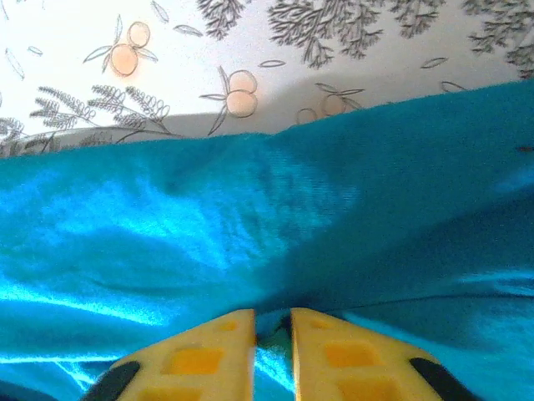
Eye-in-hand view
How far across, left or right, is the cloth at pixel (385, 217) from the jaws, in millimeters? right: 30 millimeters
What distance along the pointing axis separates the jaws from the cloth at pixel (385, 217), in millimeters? 8 millimeters
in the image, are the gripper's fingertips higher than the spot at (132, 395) yes
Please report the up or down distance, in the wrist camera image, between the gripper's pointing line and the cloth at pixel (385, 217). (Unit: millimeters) up: 30 millimeters
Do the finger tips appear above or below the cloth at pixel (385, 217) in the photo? below
